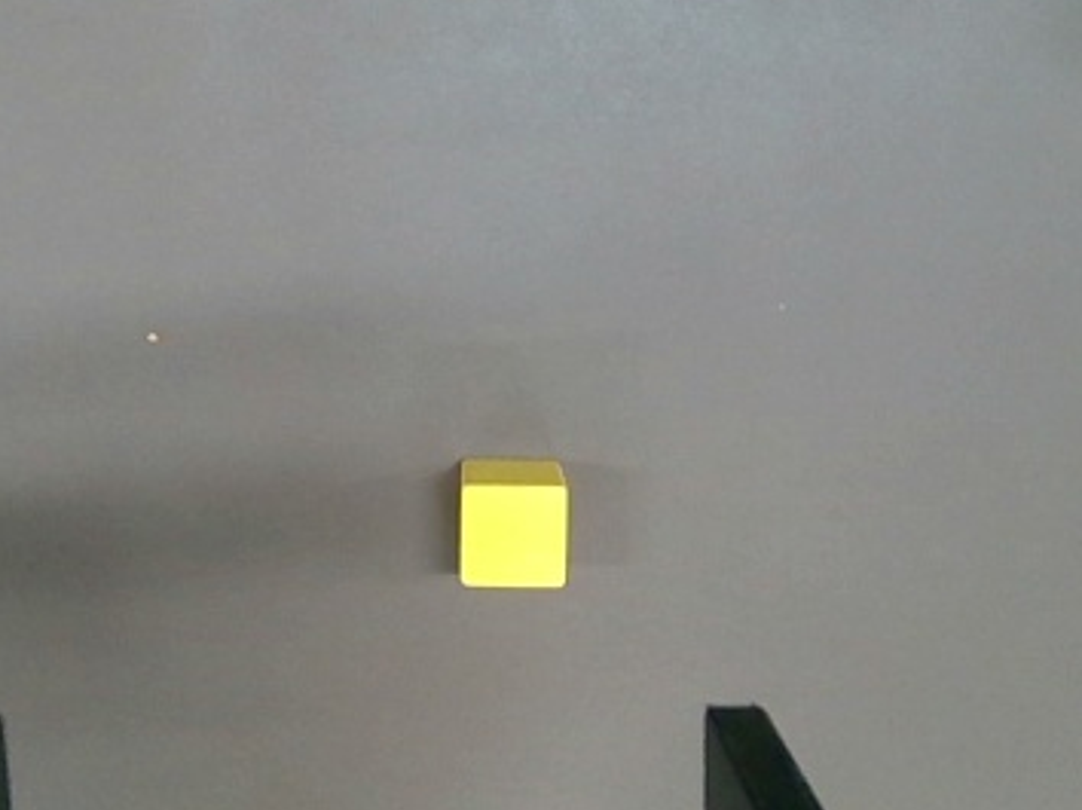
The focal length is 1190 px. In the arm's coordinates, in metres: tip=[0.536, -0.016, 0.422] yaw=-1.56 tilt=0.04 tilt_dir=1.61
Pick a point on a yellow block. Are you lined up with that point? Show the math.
Yellow block: pixel (511, 496)
Spot straight below the gripper: (436, 322)
Error right in the image ≈ 0.035 m
Error up in the image ≈ -0.073 m
Image right, in the arm's axes = (cos(yaw), sin(yaw)) = (cos(-1.56), sin(-1.56)) = (0.011, -1.000)
Image up, in the arm's axes = (-sin(yaw), cos(yaw)) = (1.000, 0.011)
Move = error right * image right + error up * image up = 0.035 * (0.011, -1.000) + (-0.073) * (1.000, 0.011) = (-0.073, -0.036) m
Target = tip + move = (0.536, -0.016) + (-0.073, -0.036) = (0.463, -0.052) m
Length of the move = sqrt((-0.073)^2 + (-0.036)^2) = 0.081 m
Lined up (within 0.02 m)? 0.081 >= 0.02, so no
